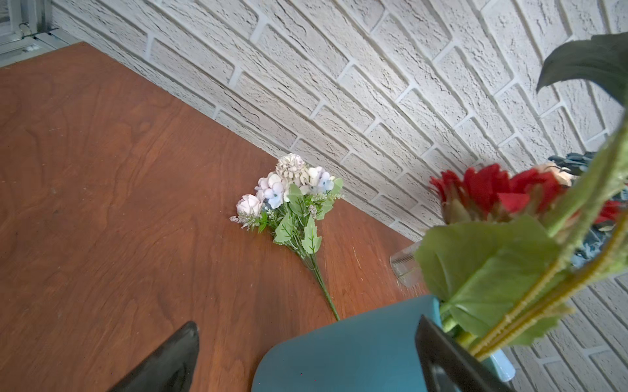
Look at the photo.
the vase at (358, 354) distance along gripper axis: 3 centimetres.
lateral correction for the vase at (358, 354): Right.
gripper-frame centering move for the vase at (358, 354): Right 4 centimetres; down 8 centimetres.
